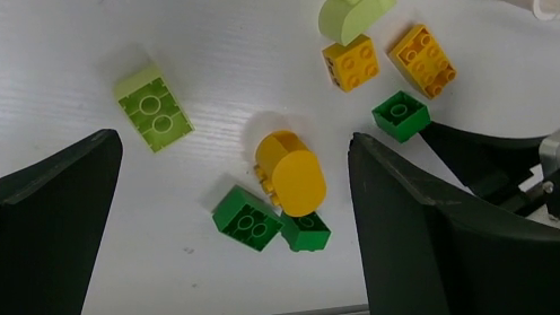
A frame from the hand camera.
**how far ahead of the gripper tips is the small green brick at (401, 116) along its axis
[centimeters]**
13

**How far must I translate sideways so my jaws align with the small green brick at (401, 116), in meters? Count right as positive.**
0.13

